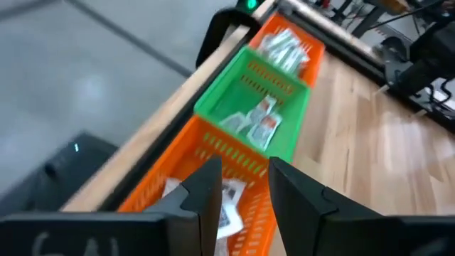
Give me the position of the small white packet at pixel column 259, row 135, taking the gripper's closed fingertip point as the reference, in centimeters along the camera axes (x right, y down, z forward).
3.1, -1.2, 19.6
